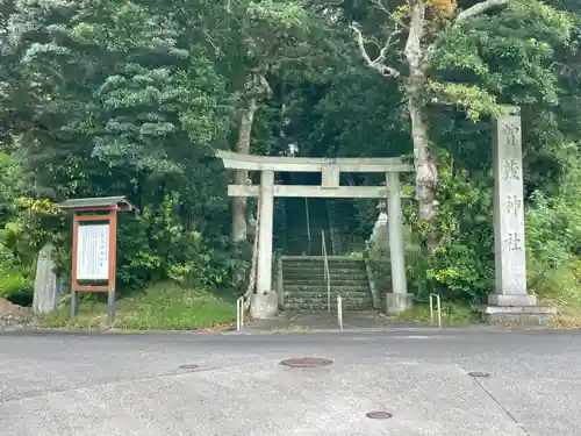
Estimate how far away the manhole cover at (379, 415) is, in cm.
572.3
